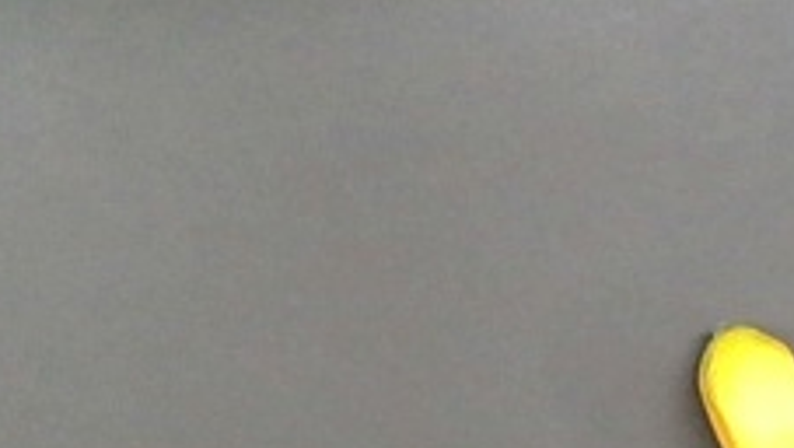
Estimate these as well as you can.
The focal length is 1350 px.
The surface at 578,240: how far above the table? It's 0.000 m up.
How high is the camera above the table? The camera is at 0.575 m.
